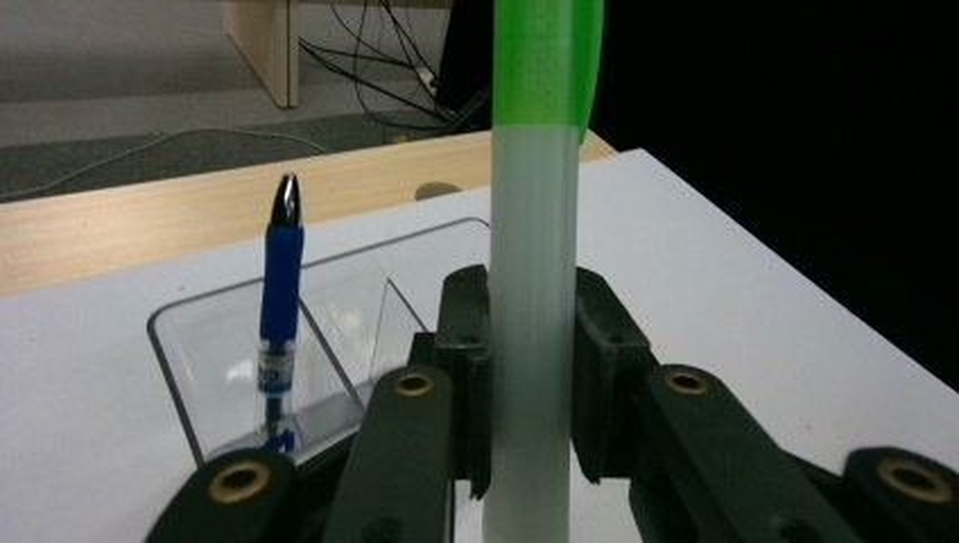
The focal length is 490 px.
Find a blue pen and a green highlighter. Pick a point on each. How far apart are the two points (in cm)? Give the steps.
Blue pen: pixel (283, 231), depth ≈ 15.1 cm
Green highlighter: pixel (528, 73), depth ≈ 7.4 cm
Difference in the image plane ≈ 7.0 cm
Depth difference = 15.1 - 7.4 = 7.7 cm
Total distance = √(difference in the image plane² + depth difference²) = √(7.0² + 7.7²) = 10.4 cm
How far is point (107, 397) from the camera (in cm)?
22.0
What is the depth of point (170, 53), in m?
1.691
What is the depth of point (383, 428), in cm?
6.0
